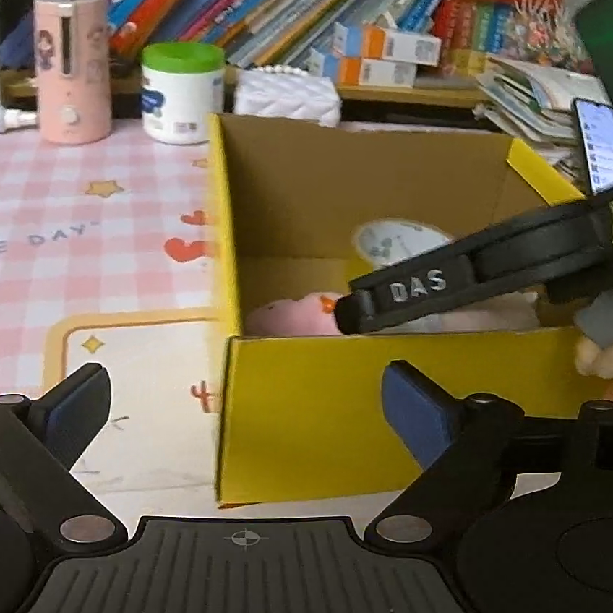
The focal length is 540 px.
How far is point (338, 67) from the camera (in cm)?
69.7
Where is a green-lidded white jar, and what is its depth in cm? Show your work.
Position in the image: (183, 76)
Edge pixels: (142, 93), (223, 93)
Span in the image = 223 - 142 = 81 px
Actual span: about 8.9 cm
Depth = focal length * actual span / span in the image = 540 * 8.9 / 81 = 59.3 cm
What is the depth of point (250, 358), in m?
0.184
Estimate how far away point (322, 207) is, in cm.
39.4
